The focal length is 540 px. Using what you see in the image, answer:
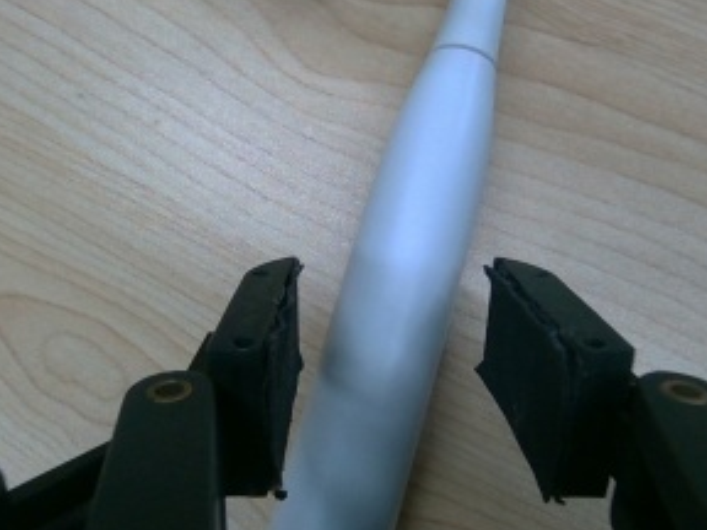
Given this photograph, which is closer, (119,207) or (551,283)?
(551,283)

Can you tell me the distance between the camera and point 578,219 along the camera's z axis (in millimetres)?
128

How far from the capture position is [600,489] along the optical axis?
74 mm

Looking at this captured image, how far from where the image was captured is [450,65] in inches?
4.58

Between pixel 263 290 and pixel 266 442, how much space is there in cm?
2.5

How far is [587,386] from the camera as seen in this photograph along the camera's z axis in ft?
0.223

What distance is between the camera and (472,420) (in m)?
0.123

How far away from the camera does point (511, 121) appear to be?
0.133 meters

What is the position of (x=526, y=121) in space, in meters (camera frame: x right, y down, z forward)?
(0.043, -0.036, 0.133)

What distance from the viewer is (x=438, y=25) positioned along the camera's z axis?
0.454ft

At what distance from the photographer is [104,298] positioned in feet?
0.441

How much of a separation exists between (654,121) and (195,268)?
11.9 cm

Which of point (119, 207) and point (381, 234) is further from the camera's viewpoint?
point (119, 207)

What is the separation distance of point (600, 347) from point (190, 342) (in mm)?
95

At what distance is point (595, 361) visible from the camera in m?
0.067

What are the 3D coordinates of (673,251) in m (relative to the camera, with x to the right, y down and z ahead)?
(0.075, -0.003, 0.125)

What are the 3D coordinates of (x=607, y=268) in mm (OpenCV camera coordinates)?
(60, 1, 126)

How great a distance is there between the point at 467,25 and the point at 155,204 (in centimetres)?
8.7

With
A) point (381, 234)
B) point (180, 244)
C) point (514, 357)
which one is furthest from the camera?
point (180, 244)

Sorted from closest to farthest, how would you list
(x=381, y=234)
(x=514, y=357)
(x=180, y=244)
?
(x=514, y=357) < (x=381, y=234) < (x=180, y=244)

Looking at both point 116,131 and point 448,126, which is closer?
point 448,126

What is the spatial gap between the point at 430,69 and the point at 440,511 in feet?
0.326
